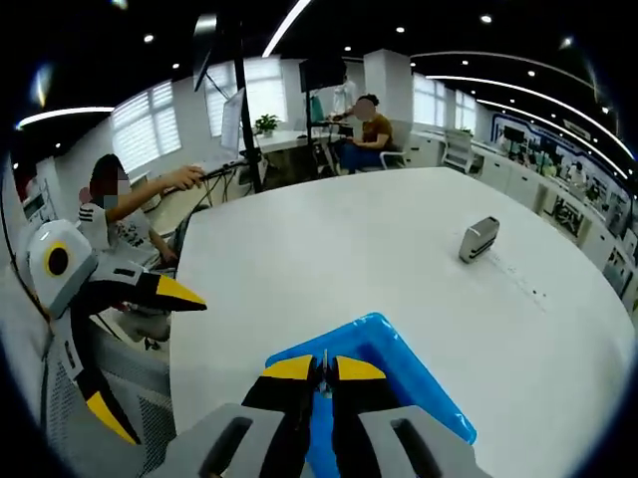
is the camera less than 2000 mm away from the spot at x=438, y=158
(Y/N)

N.

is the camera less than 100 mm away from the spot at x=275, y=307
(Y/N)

N.

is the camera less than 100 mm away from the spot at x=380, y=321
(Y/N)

N.

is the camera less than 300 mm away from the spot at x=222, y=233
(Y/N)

N.

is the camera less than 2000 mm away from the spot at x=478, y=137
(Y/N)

N.

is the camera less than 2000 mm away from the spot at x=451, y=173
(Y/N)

Y.

